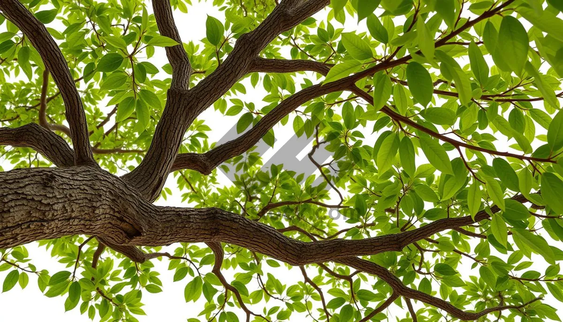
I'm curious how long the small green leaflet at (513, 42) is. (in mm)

85 millimetres

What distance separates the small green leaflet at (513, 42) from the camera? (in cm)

71.5 centimetres

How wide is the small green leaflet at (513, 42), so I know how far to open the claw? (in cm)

4.4 centimetres

